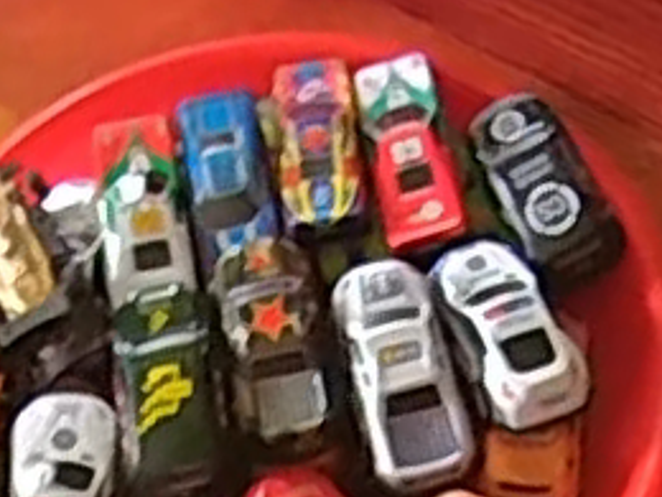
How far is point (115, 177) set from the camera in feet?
1.507

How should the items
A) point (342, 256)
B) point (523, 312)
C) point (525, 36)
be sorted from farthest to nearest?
1. point (525, 36)
2. point (342, 256)
3. point (523, 312)

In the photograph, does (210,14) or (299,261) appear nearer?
(299,261)

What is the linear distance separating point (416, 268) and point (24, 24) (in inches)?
7.26

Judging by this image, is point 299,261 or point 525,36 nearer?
point 299,261

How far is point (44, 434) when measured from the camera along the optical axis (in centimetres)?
41.1

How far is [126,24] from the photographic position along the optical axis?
1.732 ft

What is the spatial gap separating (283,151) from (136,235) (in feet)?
0.170

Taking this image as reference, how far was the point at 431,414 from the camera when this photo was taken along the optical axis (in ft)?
1.326

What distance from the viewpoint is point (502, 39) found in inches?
20.42

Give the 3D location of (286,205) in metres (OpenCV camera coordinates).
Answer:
(-0.013, -0.013, 0.451)

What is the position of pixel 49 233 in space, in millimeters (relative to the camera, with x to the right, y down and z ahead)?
(-83, -4, 451)

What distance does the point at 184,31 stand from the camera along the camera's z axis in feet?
1.711

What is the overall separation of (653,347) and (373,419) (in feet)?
0.279

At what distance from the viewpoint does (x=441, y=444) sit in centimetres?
40.3

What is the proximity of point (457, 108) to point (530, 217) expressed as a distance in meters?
0.059

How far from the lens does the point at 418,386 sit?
0.405 meters

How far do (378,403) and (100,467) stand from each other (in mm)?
75

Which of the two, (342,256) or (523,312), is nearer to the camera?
(523,312)

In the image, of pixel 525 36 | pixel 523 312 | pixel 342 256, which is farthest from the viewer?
pixel 525 36

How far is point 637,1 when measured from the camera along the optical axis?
52.2cm

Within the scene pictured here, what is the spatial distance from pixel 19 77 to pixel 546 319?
0.215 meters

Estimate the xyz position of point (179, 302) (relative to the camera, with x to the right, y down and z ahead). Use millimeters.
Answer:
(-42, 15, 426)
